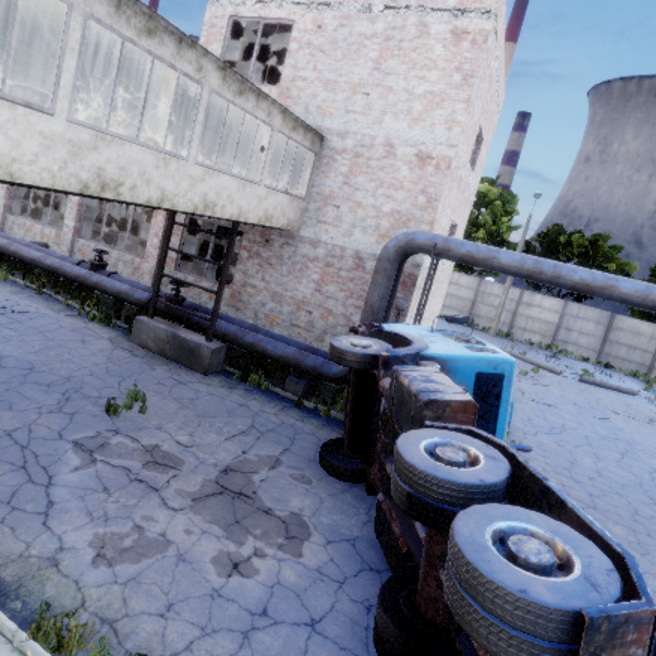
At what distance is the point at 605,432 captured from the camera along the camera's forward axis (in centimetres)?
1966

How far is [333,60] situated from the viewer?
14.4 meters

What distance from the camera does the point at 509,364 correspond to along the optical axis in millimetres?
10082

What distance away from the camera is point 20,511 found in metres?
6.63

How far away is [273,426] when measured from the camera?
11.7 meters

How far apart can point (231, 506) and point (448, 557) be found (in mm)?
4634

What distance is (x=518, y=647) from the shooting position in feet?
13.3

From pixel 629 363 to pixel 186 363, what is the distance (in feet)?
108

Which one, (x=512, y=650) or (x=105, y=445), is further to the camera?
(x=105, y=445)

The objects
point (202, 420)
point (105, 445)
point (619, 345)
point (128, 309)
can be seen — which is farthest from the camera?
point (619, 345)

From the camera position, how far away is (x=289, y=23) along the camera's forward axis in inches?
583

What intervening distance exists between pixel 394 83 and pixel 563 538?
1299 cm

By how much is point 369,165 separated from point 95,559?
12.2 m

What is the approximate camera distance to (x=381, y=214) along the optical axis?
1458 cm

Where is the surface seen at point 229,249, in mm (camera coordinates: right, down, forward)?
(-2801, -2250, 13077)

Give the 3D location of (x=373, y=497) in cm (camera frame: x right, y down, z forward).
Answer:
(82, 328, 1001)

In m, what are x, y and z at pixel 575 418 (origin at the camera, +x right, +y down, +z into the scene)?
(9.42, 3.34, 20.36)

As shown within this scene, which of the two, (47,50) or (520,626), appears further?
(47,50)

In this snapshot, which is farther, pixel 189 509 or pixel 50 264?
pixel 50 264

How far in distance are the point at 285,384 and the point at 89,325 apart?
21.9ft

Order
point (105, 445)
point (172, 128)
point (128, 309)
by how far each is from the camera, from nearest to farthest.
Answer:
point (105, 445), point (172, 128), point (128, 309)

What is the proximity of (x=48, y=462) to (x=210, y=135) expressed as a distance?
36.9 feet

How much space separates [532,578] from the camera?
4171 millimetres
